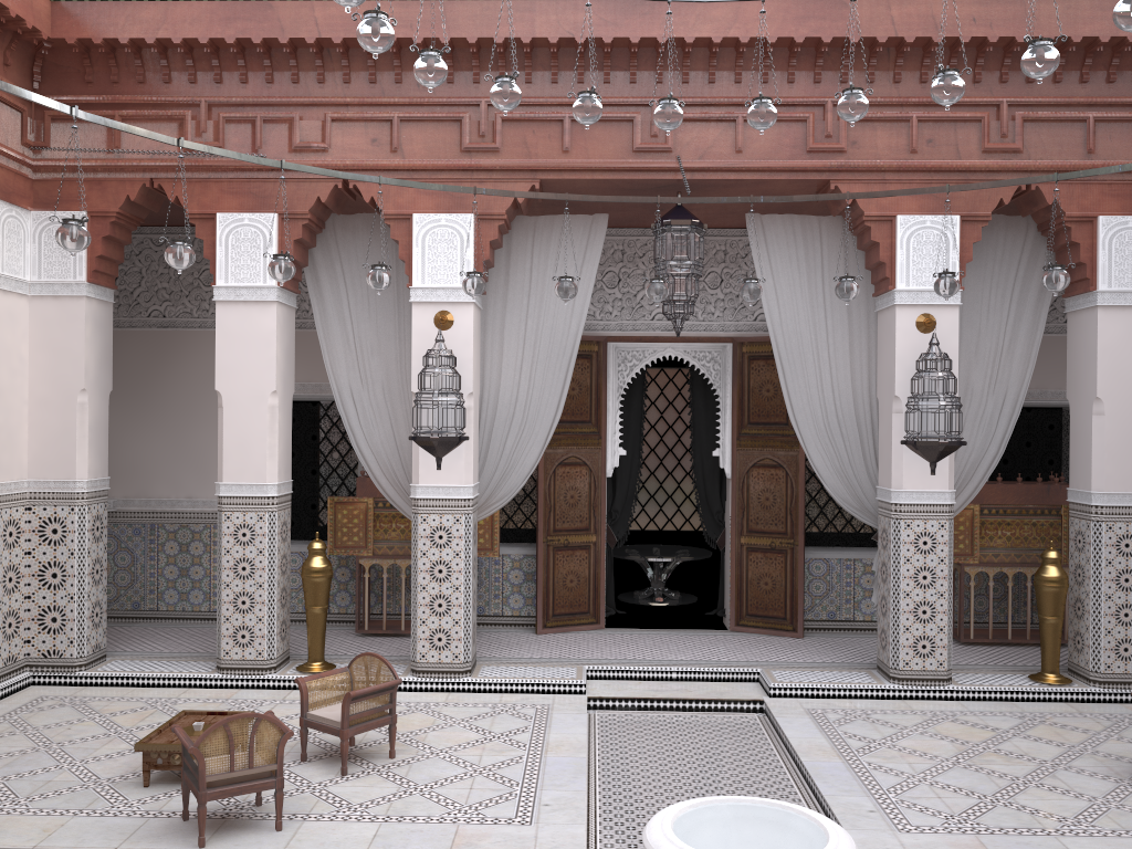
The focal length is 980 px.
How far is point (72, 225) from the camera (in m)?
2.37
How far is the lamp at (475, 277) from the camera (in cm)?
321.0
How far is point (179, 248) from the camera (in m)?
2.63
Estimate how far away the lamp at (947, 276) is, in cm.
312.5
